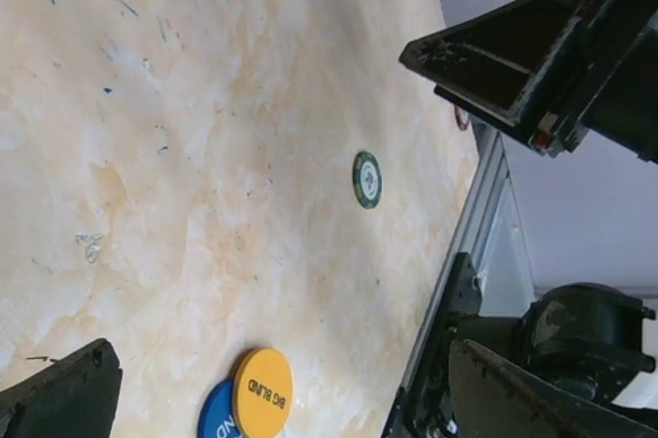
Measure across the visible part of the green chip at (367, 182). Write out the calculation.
Actual span ~ 3.9 cm
Opposite edges: (367, 153), (367, 208)
Apparent span = 208 - 153 = 55 px
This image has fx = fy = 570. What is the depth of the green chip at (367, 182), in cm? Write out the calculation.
Depth = focal length * actual span / apparent span = 570 * 3.9 / 55 = 40.4 cm
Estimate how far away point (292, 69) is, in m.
0.327
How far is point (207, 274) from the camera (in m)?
0.268
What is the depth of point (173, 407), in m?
0.249
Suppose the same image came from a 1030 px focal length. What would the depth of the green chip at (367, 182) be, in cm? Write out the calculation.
Depth = focal length * actual span / apparent span = 1030 * 3.9 / 55 = 73.0 cm
